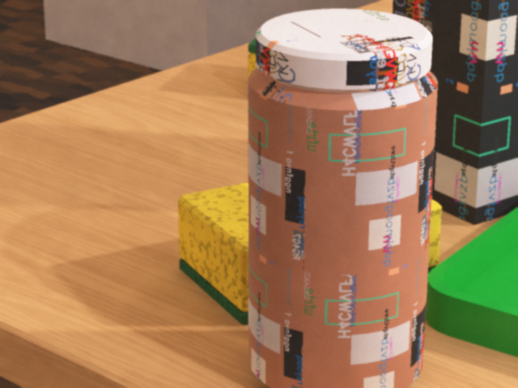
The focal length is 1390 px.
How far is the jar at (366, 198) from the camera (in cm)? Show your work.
Physical size ≈ 7.1 cm
Edge pixels: (248, 198), (430, 198)
Size in the image = 430 - 248 = 182 px
Distance from the camera = focal length * physical size / size in the image = 1390 * 7.1 / 182 = 54.2 cm
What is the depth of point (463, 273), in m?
0.653
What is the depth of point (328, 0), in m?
4.036
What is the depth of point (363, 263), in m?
0.533
